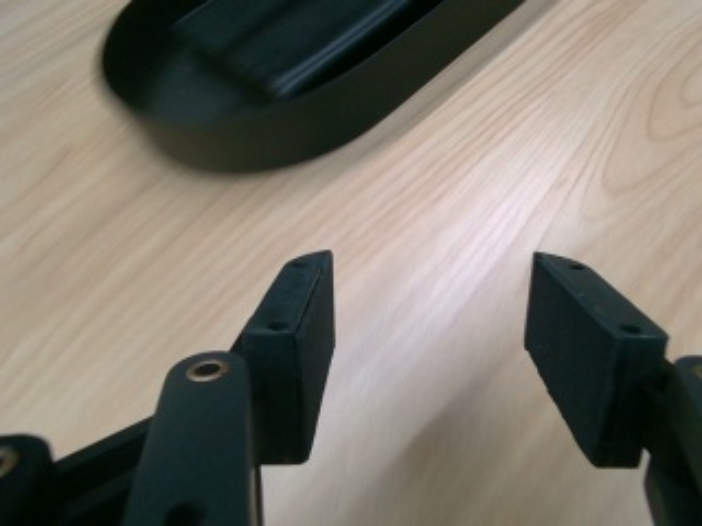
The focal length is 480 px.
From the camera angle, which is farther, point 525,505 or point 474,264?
point 474,264

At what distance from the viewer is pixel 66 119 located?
26.5 centimetres

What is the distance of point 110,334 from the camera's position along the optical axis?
0.587ft

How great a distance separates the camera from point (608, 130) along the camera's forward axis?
17.1 centimetres

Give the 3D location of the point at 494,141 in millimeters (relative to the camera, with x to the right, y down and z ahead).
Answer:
(56, -48, 182)

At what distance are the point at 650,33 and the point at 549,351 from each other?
17.5 centimetres

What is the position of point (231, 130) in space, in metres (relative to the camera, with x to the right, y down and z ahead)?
(-0.044, -0.050, 0.182)

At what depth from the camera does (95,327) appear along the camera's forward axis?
7.18 inches

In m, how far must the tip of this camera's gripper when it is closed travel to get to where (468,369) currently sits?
0.04

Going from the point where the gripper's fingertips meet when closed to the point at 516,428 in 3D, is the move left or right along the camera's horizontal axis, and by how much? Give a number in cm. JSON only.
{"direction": "right", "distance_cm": 2.7}

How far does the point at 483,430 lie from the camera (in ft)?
0.42

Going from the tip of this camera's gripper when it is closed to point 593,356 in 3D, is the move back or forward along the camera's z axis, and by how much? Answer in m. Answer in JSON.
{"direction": "back", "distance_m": 0.039}

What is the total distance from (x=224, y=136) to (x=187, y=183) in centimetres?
3.8

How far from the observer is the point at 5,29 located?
0.35 metres

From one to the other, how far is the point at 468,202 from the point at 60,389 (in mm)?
157

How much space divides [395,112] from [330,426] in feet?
0.43

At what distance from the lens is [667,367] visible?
67mm

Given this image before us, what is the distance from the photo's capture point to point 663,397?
6.6 cm

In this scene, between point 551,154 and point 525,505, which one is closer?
point 525,505

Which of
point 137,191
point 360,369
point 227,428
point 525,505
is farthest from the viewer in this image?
point 137,191

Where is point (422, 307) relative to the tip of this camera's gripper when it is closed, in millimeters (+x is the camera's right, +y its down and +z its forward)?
(5, 7, 41)

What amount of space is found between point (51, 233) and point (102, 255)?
3.5 cm

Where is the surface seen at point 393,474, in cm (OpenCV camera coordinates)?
(1.2, 5.8, 12.9)

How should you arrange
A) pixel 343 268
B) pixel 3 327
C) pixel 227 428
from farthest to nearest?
1. pixel 3 327
2. pixel 343 268
3. pixel 227 428

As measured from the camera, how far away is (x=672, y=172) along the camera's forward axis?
155 millimetres

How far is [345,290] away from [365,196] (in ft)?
0.14

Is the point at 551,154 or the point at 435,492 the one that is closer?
the point at 435,492
